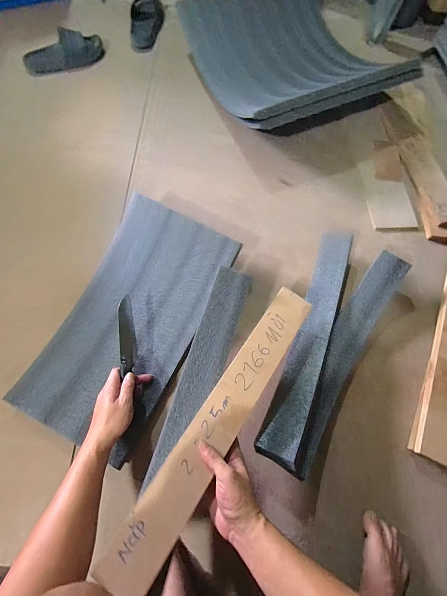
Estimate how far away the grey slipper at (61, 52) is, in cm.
93.3
